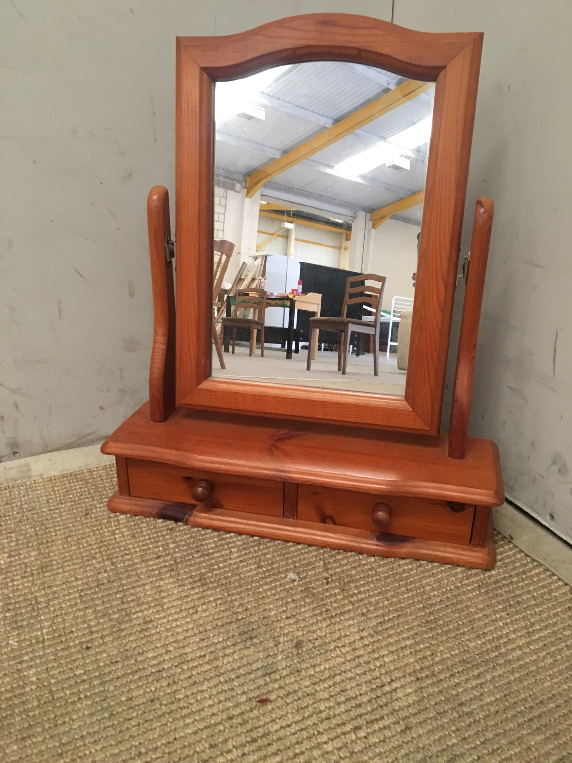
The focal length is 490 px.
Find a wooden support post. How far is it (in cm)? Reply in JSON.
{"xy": [469, 328], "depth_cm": 53.4}
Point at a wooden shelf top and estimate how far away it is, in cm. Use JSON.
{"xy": [315, 455], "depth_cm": 54.8}
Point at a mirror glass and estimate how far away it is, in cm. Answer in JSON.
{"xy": [317, 224], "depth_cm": 63.0}
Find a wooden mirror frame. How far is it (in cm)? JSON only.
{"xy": [435, 224], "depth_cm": 52.6}
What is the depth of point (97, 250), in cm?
70.3
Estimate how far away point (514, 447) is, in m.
0.642
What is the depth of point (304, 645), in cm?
42.1
